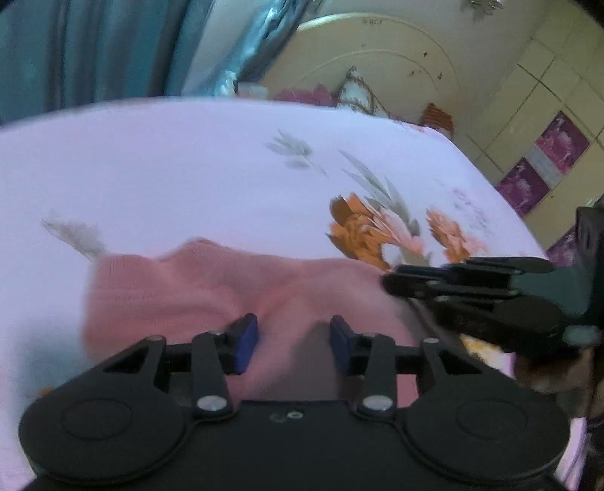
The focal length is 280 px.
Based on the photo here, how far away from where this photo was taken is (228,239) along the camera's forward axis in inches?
7.89

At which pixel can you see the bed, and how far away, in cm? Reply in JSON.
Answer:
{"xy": [189, 170], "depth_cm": 22.4}

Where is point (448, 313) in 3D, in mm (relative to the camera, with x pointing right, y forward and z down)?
(100, 163, 36)

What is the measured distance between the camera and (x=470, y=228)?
412 mm

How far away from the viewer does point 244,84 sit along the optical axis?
0.959 m

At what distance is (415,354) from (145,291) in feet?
0.446

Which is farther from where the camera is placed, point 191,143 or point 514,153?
point 514,153

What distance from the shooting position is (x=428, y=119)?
170.6 centimetres

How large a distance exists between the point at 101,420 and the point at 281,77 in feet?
4.412

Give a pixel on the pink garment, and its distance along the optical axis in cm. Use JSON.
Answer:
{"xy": [211, 291], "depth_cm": 16.0}

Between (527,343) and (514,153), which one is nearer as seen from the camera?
(527,343)

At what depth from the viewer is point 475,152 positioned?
6.742 ft

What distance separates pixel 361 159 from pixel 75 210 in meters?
0.337

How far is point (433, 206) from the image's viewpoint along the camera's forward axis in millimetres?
388

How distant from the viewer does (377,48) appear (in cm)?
111.2

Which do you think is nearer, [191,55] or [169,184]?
[169,184]

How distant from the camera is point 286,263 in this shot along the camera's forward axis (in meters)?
0.192

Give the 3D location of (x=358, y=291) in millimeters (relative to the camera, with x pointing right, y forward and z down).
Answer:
(45, 198, 24)

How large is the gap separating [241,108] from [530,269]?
35.9 cm
